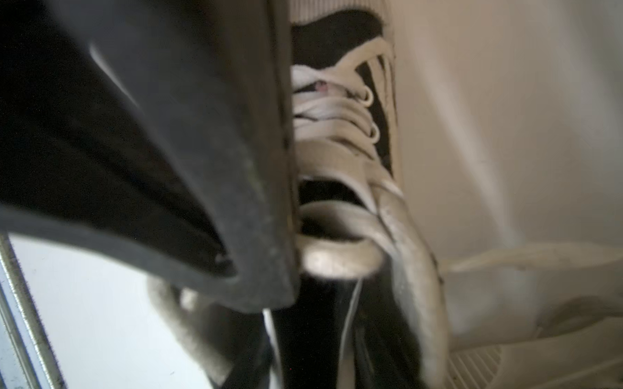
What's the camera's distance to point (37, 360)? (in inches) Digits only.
6.7
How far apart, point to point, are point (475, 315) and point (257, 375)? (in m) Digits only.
0.134
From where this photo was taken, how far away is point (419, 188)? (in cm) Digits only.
13.6
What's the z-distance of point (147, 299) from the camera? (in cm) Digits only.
16.0
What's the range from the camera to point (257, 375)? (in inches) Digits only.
2.5
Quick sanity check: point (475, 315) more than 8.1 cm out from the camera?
yep
